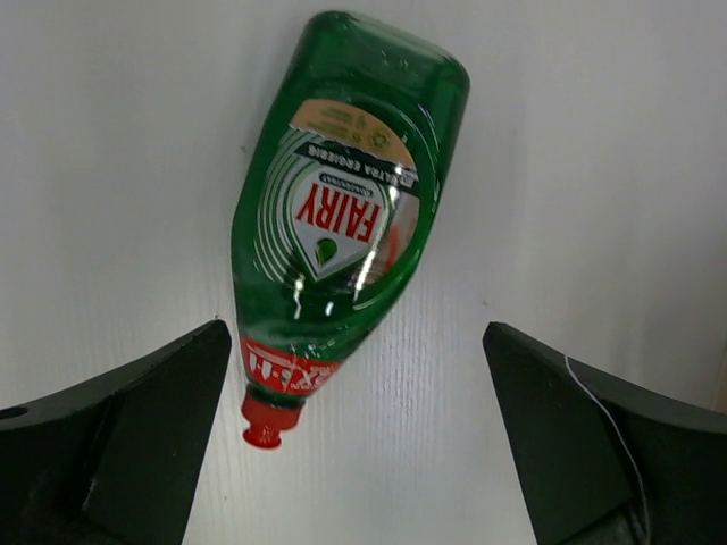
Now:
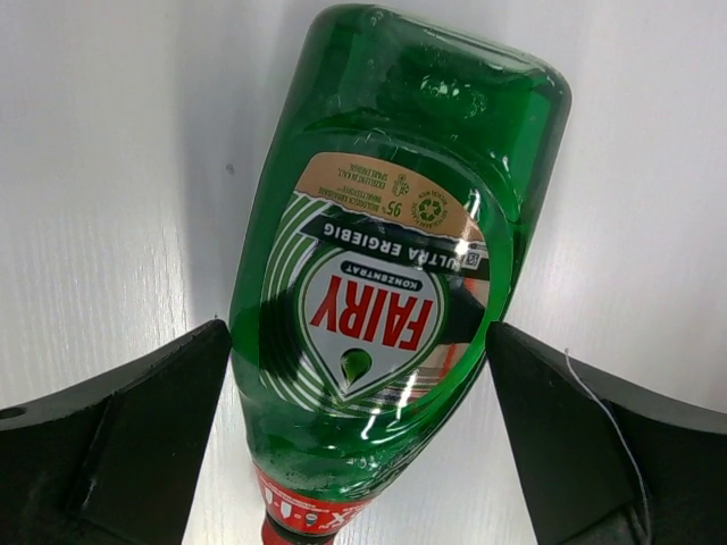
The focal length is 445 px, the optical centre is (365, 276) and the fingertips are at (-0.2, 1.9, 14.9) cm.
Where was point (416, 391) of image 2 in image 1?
[368, 277]
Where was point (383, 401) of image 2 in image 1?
[345, 282]
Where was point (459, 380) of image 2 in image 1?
[399, 276]
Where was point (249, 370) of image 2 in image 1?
[246, 258]
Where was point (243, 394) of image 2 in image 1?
[240, 281]
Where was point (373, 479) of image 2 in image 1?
[335, 344]
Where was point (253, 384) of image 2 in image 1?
[249, 269]
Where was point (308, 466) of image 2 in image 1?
[286, 328]
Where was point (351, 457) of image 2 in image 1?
[319, 324]
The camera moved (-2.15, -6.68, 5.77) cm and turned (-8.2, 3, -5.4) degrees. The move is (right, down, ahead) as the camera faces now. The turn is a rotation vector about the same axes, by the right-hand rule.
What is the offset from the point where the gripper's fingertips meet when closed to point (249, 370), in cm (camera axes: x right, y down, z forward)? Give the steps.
In image 1: (246, 258)
Lens distortion: small
Corrected for the turn = (246, 258) rotated by (8.2, -3, 5.4) degrees = (224, 180)
Shift in y = 180 - 370 = -190 px
Pixels from centre = 180 - 276 = -96 px
Depth = (focal length · move down - pixels from centre · move ahead) / shift = (445 · (-6.68) - (-96) · 5.77) / (-190) = (-2972.6 - (-553.92)) / (-190) = -2418.68 / (-190) = 12.7 cm
Right of the camera = (x - centre x) · depth / focal length = (249 - 365) · 12.7 / 445 = -3.3 cm
Down from the camera = (y - centre y) · depth / focal length = (370 - 276) · 12.7 / 445 = 2.7 cm
From the fingertips = (right, down, depth) - fingertips = (-3.3, 2.7, 12.7) - (-0.2, 1.9, 14.9) = (-3.1, 0.8, -2.2) cm
Between the fingers? maybe
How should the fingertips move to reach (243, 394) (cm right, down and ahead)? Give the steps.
In image 1: (240, 281)
Lens distortion: small
Corrected for the turn = (240, 281) rotated by (8.2, -3, 5.4) degrees = (216, 203)
Shift in y = 203 - 394 = -191 px
Pixels from centre = 203 - 276 = -73 px
Depth = (focal length · move down - pixels from centre · move ahead) / shift = (445 · (-6.68) - (-73) · 5.77) / (-191) = (-2972.6 - (-421.21)) / (-191) = -2551.39 / (-191) = 13.4 cm
Right of the camera = (x - centre x) · depth / focal length = (243 - 365) · 13.4 / 445 = -3.7 cm
Down from the camera = (y - centre y) · depth / focal length = (394 - 276) · 13.4 / 445 = 3.6 cm
From the fingertips = (right, down, depth) - fingertips = (-3.7, 3.6, 13.4) - (-0.2, 1.9, 14.9) = (-3.5, 1.7, -1.5) cm
Between the fingers? maybe
